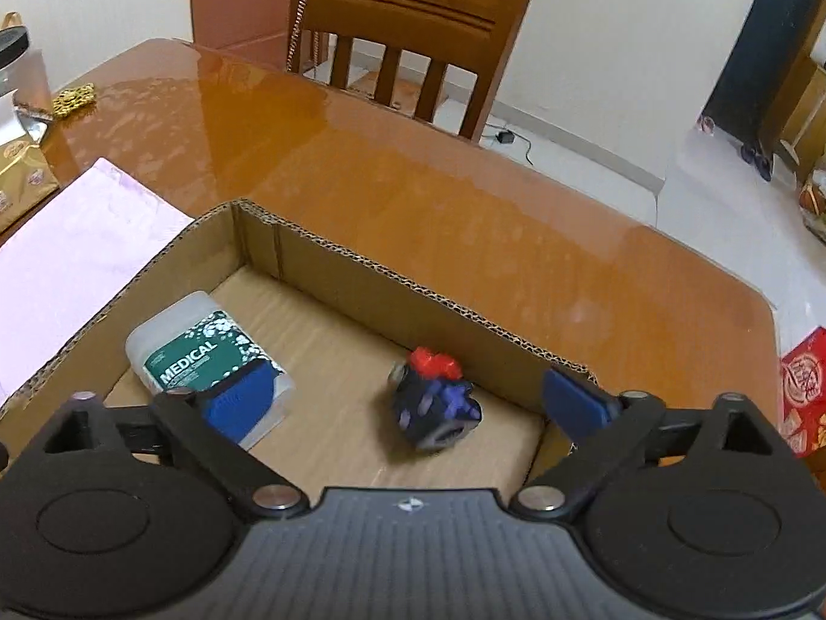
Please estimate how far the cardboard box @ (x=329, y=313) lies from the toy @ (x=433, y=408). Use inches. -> Just about 4.3 inches.
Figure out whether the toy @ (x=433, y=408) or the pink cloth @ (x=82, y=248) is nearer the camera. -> Closer: the toy
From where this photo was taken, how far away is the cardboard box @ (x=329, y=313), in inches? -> 11.7 inches.
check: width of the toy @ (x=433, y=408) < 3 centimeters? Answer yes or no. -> no
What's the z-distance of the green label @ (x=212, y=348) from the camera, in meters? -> The camera is 0.217 meters from the green label @ (x=212, y=348).
